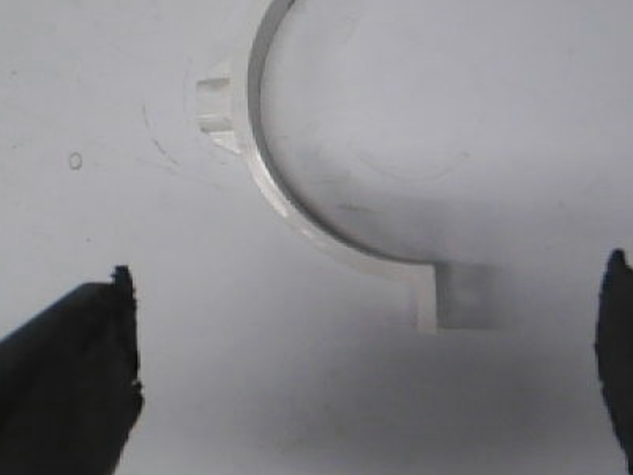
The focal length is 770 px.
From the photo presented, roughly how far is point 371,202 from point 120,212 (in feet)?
0.285

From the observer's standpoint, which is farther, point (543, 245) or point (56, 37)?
point (56, 37)

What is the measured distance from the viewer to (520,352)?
0.258 meters

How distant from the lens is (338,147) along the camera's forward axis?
0.265 metres

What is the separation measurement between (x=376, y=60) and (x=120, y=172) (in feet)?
0.319

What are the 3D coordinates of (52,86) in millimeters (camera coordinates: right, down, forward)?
(-93, -54, 277)

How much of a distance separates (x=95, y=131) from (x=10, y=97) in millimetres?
33

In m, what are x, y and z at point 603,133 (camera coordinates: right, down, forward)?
(0.097, -0.035, 0.254)

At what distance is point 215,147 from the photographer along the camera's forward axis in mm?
270

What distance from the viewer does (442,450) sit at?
260 millimetres

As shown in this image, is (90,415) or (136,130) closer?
(90,415)

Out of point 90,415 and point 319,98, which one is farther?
point 319,98

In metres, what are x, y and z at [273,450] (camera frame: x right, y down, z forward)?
(-0.014, 0.069, 0.266)

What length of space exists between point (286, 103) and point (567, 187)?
0.329ft

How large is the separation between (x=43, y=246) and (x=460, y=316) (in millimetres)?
144

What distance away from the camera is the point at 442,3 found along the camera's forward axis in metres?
0.261

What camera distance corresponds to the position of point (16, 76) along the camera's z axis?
27.8 centimetres

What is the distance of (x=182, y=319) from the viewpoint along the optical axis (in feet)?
0.886

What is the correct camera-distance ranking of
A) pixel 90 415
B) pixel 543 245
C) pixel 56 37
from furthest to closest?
pixel 56 37, pixel 543 245, pixel 90 415

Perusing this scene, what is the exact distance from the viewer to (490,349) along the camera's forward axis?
259mm

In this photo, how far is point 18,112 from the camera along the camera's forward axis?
278mm

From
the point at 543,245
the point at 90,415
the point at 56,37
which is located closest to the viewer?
the point at 90,415

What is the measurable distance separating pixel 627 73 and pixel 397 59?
78 millimetres
